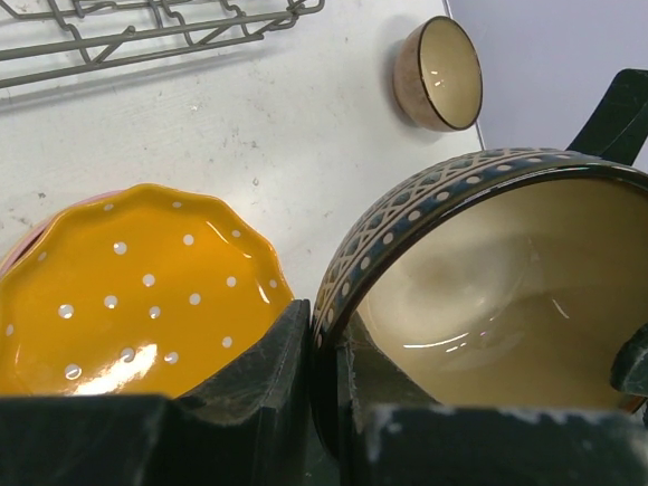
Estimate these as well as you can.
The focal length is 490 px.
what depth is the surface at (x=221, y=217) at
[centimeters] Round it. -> 35 cm.
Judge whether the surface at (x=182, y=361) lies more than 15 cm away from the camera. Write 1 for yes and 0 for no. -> 1
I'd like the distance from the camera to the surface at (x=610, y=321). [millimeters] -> 149 mm.
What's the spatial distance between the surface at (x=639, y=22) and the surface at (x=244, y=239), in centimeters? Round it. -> 57 cm.
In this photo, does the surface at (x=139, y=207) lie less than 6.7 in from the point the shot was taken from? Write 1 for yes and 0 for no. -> 0
